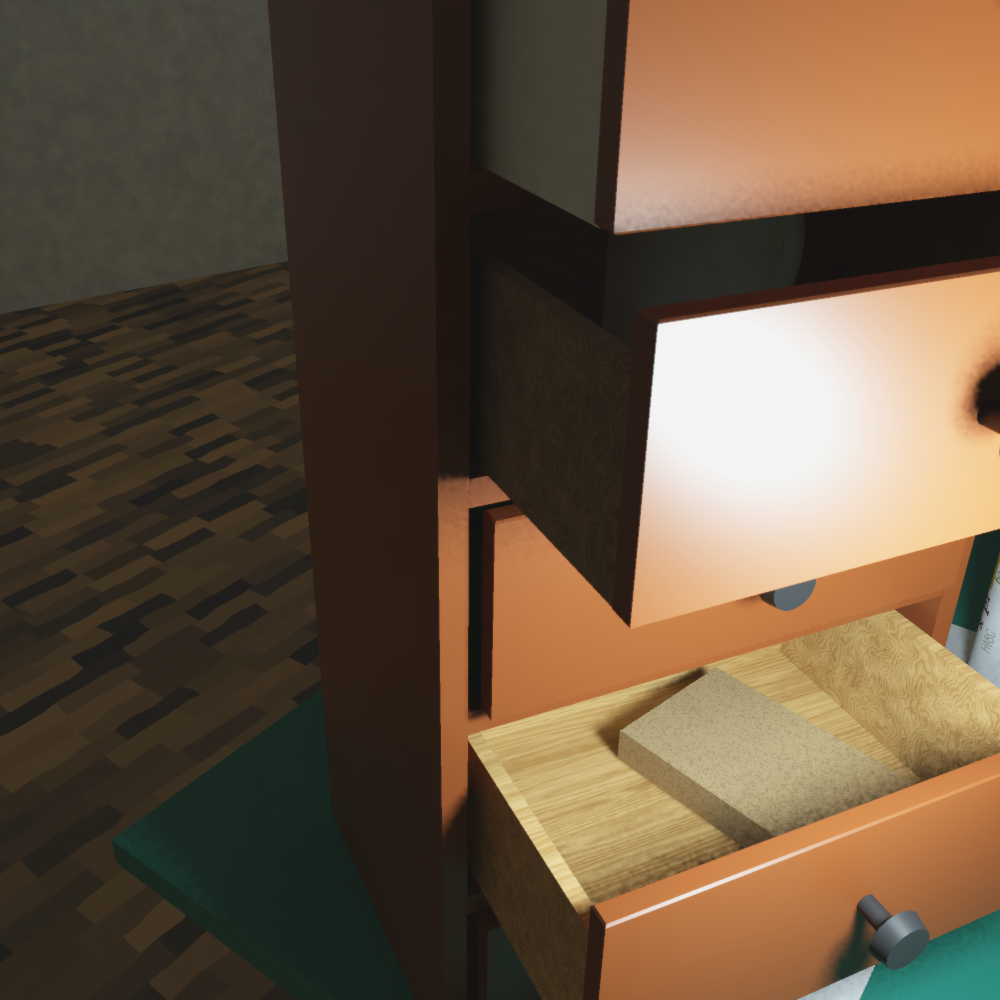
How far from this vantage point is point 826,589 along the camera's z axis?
1.848ft

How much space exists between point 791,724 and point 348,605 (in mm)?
272

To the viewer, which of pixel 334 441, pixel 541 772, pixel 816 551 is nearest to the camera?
pixel 816 551

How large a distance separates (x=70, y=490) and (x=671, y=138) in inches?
104.47

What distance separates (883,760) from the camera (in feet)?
2.178

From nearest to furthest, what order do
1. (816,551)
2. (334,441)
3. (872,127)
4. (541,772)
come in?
(872,127)
(816,551)
(334,441)
(541,772)

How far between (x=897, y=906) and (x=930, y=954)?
23.5 centimetres

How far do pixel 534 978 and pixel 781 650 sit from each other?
315mm

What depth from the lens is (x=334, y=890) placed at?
2.459ft

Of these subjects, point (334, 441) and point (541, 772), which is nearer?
point (334, 441)

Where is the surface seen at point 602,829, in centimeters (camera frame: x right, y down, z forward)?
(5.7, 18.3, 61.2)

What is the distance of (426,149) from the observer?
1.270ft

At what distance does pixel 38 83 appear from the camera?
11.733ft

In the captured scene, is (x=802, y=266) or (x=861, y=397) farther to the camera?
(x=802, y=266)

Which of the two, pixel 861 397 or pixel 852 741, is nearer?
pixel 861 397

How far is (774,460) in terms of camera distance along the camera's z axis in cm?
35.3

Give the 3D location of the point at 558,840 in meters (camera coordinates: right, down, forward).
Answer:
(0.032, 0.187, 0.604)

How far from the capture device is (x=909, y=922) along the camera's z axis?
481mm

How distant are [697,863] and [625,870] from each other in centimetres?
4.0

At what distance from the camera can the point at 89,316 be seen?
12.435 ft

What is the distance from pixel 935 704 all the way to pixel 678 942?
0.254 m

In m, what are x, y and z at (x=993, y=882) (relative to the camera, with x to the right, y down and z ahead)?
(0.248, 0.192, 0.552)

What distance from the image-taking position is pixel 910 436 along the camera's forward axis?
1.230 feet
